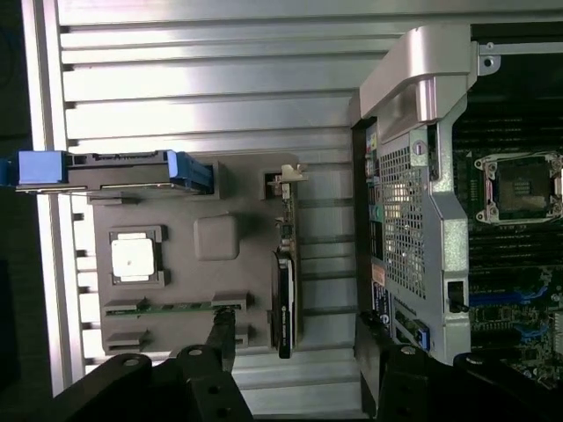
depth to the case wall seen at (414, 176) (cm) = 25
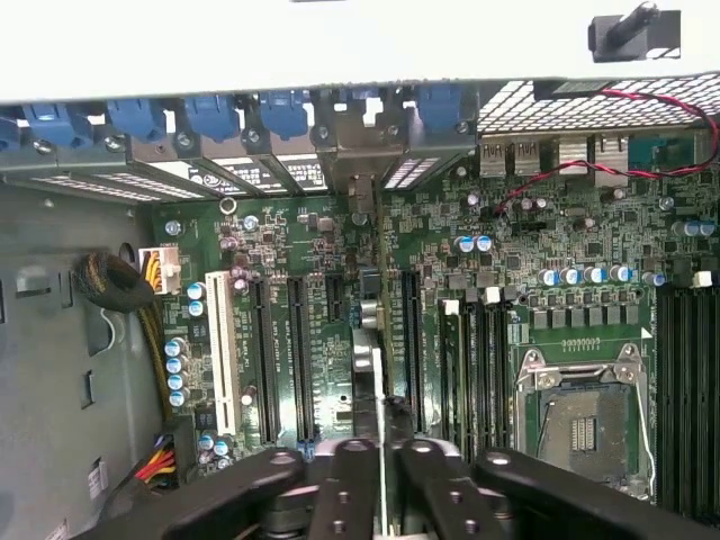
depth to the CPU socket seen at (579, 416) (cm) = 25
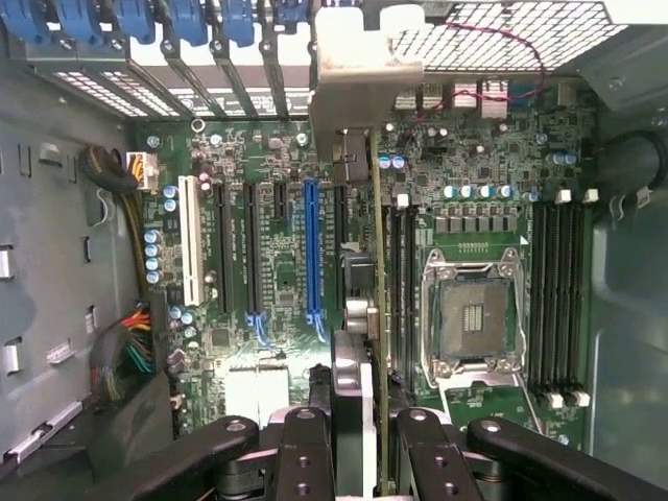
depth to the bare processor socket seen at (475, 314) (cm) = 30
